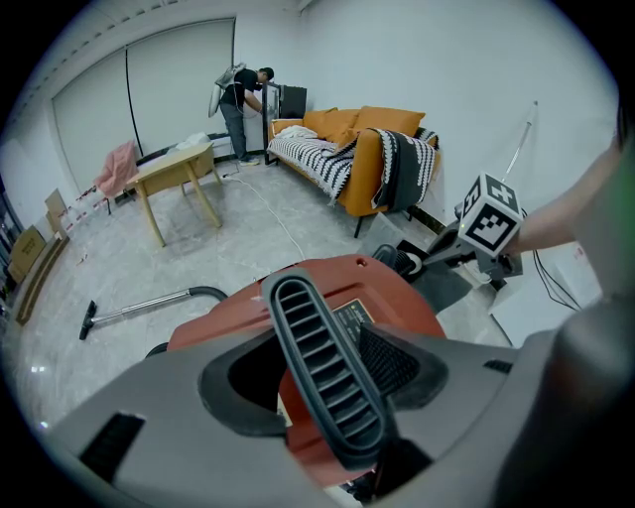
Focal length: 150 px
**Question:** Quick one: depth of the orange sofa at column 367, row 149? Answer in mm. No need to be exact.
**Answer:** 507

**Question:** What's the distance between the orange sofa at column 367, row 149 and the black ribbed handle at column 313, row 347? Answer in mm. No need to be exact.
**Answer:** 662

**Question:** Checking: how far is the black ribbed handle at column 313, row 347 from my camera right now? Answer in mm. No need to be exact.
**Answer:** 70

